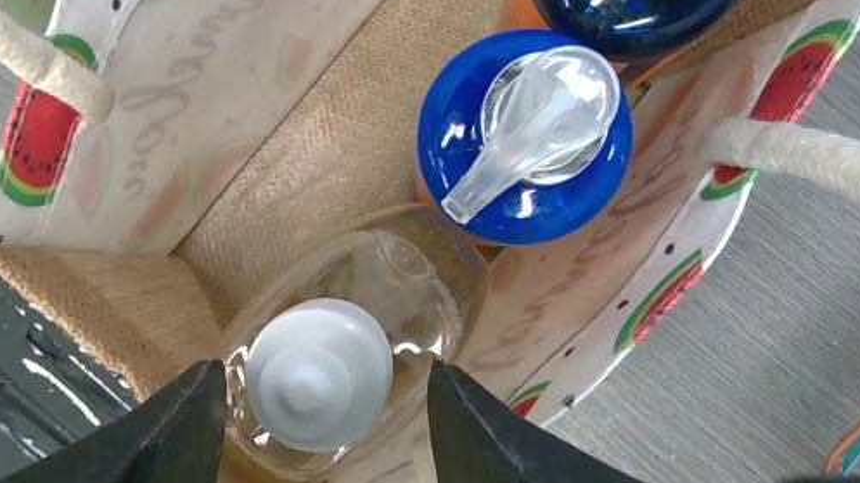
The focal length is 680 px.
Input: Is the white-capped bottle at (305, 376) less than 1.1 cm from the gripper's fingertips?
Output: no
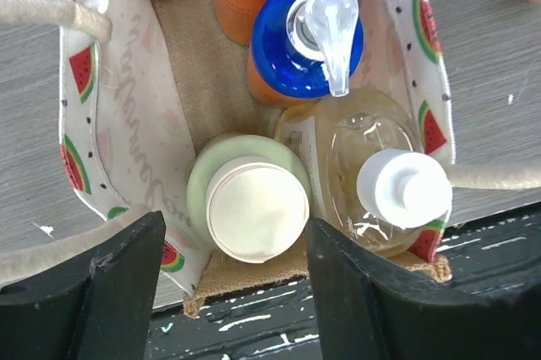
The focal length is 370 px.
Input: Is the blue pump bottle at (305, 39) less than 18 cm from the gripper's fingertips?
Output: yes
